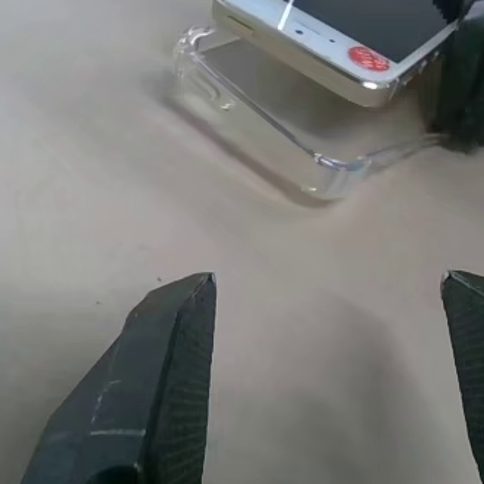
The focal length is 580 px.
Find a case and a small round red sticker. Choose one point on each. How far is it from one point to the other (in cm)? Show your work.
Case: at (224, 81), depth: about 16.7 cm
Small round red sticker: at (367, 59), depth: about 14.9 cm
Offset in the image plane: about 3.9 cm
Depth offset = 16.7 - 14.9 = 1.8 cm
Straight-line distance = sqrt(offset in the image plane^2 + depth offset^2) = sqrt(3.9^2 + 1.8^2) = 4.3 cm
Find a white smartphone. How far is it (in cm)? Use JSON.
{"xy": [344, 12], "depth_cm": 16.2}
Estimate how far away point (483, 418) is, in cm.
9.1
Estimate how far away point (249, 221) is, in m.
0.14
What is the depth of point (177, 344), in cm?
7.5
